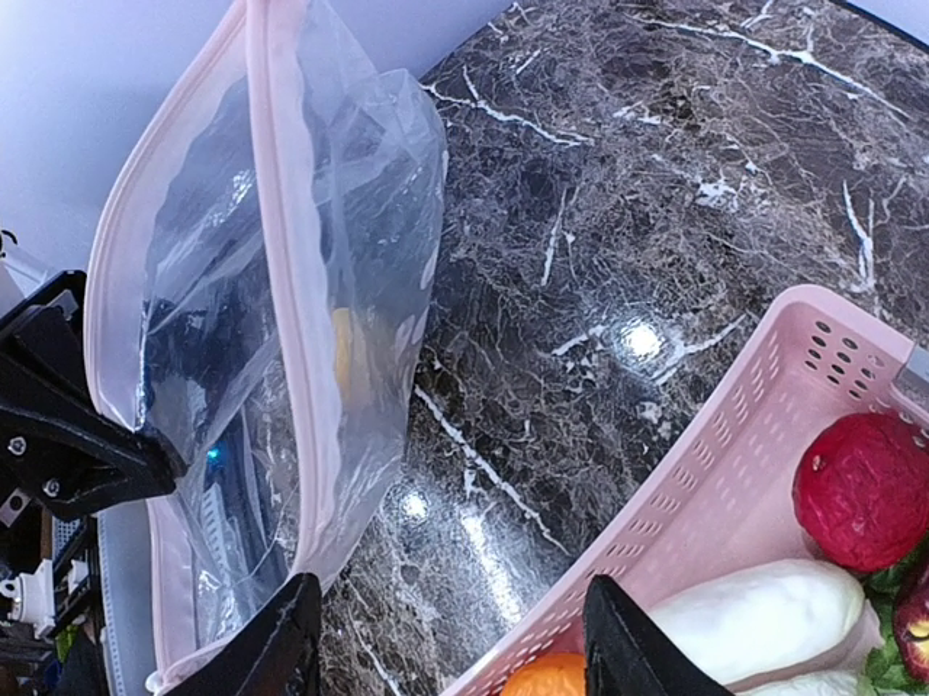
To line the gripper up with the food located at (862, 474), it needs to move 16.8cm to the right.
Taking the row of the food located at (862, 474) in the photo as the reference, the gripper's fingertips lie below it.
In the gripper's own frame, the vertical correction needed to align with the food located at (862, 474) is 2.4cm down.
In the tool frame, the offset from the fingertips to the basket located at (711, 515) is 14.3cm to the right, 9.8cm down and 11.4cm forward.
